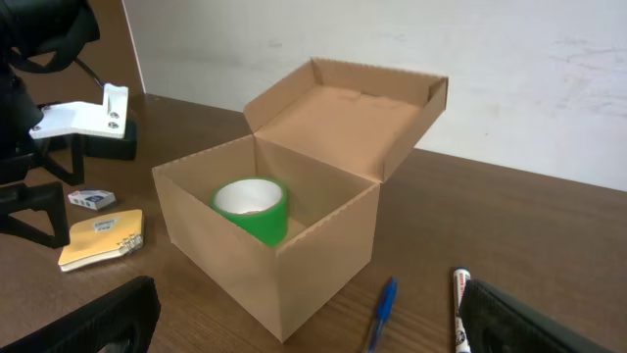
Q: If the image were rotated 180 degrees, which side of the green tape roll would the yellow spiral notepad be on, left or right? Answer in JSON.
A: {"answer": "right"}
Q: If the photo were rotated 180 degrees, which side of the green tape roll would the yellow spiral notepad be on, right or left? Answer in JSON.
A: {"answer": "right"}
